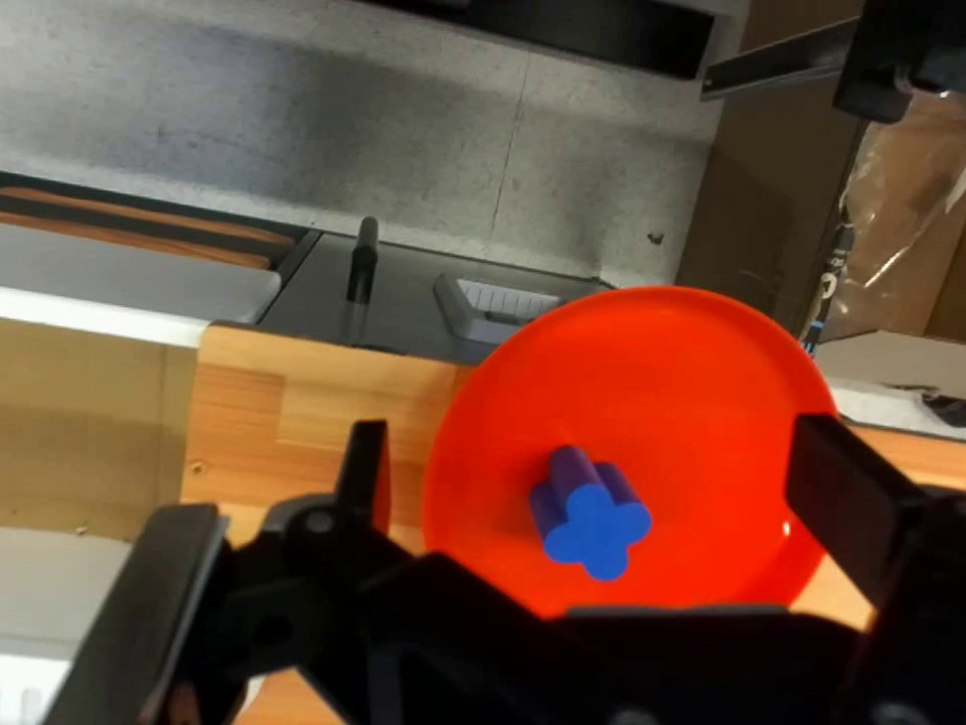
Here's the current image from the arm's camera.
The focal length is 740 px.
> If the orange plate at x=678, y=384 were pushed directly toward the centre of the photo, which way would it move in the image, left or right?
Left.
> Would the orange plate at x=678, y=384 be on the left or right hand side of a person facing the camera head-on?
Left.
